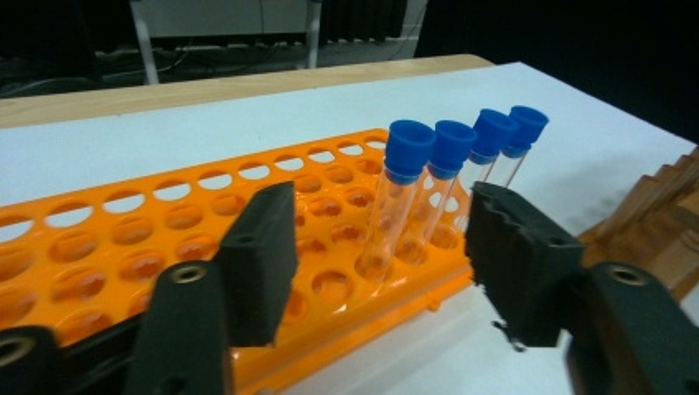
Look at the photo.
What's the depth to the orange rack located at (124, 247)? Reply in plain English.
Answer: 15.6 centimetres.
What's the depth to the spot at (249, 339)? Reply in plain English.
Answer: 8.0 centimetres.
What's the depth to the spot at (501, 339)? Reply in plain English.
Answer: 20.3 centimetres.
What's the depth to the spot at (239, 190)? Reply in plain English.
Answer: 19.4 centimetres.
